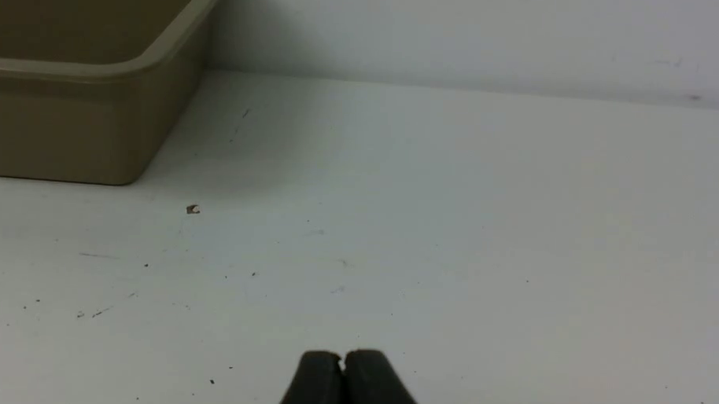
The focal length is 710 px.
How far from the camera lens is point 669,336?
1.164 ft

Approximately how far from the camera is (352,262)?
1.288ft

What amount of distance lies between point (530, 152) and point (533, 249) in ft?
0.374

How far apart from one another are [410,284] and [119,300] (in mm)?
151

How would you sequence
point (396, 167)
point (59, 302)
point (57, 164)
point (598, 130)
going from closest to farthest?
point (59, 302)
point (57, 164)
point (396, 167)
point (598, 130)

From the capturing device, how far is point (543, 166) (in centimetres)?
48.7

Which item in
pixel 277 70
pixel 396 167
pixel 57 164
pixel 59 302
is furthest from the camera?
pixel 277 70

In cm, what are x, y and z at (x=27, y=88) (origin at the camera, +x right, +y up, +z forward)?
(-18.2, 6.2, 38.4)

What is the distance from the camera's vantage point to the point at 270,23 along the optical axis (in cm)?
57.7

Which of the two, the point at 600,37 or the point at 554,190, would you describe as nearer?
the point at 554,190

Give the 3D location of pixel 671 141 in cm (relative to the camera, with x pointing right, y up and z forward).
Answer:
(22.0, 4.2, 52.2)

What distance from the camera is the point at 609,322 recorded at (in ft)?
1.187

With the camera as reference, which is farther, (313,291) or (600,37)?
(600,37)

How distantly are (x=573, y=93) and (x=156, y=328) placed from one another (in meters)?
0.394

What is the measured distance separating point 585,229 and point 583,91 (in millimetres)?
194

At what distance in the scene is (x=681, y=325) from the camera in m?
0.363

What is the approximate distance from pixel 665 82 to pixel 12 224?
0.482 metres

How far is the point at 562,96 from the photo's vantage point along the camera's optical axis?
58.6cm

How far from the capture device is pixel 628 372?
0.334 meters

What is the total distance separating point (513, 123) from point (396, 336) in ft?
0.810

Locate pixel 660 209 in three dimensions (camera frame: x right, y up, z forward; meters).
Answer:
(0.183, -0.005, 0.449)

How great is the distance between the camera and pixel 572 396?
320 millimetres

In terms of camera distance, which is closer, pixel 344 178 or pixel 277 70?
pixel 344 178
